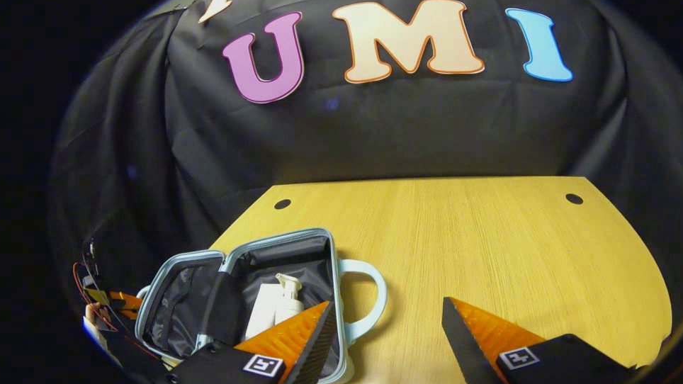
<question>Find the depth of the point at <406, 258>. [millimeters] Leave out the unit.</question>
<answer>410</answer>
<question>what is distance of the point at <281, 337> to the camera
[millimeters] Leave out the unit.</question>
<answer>95</answer>
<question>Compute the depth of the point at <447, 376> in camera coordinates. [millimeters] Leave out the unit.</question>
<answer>177</answer>
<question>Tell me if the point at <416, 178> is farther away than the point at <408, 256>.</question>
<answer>yes</answer>
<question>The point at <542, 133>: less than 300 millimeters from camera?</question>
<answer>no</answer>
